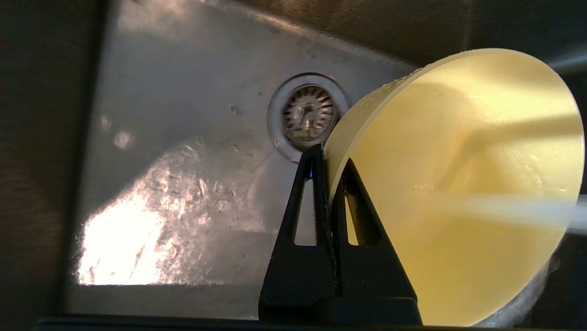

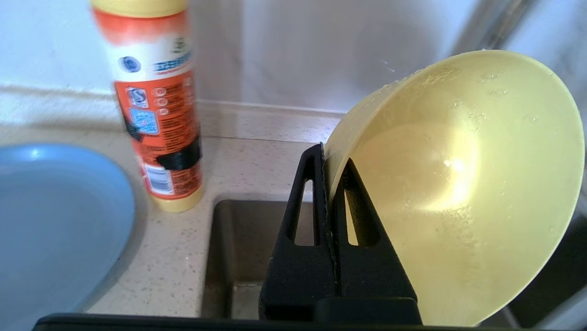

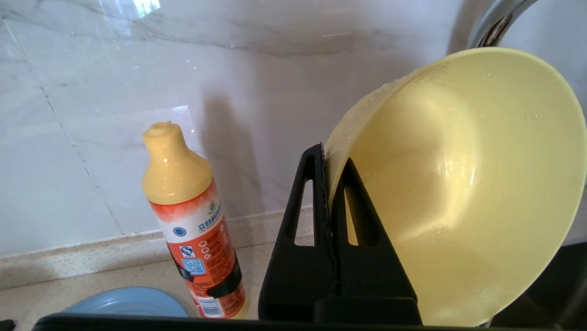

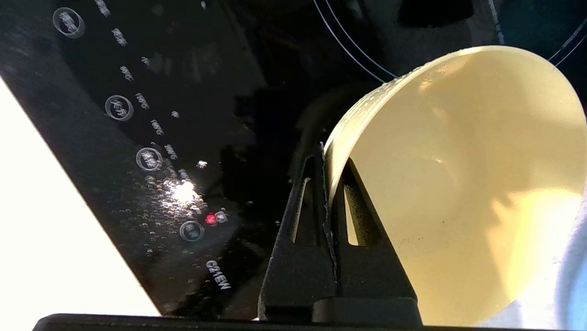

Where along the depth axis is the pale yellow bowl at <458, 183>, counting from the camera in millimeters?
186 mm
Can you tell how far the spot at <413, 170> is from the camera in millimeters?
183 mm
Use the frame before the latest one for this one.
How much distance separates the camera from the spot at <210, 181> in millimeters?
256 mm
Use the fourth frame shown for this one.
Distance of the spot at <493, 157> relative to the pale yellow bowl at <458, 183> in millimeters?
25 mm
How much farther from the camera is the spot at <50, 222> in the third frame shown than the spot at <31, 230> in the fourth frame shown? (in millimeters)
223 mm
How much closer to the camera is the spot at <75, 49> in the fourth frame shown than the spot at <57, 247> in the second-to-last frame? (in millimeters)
259 mm
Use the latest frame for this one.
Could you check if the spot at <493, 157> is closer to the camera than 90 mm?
no
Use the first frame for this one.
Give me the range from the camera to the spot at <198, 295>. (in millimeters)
344 mm
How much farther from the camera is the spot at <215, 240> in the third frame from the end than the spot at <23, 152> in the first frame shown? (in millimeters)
112 mm
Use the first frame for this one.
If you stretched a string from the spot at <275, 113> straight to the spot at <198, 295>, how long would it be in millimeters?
233 mm
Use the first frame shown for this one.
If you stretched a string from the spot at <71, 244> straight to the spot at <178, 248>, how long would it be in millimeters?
101 mm
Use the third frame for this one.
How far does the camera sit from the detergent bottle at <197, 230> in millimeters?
257 mm
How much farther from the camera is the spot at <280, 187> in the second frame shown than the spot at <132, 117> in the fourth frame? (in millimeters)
177 mm
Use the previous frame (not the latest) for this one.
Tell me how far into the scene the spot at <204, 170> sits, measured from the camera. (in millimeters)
252 mm
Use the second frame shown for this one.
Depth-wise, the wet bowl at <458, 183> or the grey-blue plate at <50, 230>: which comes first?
the wet bowl
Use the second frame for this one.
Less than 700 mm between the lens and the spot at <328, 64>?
yes
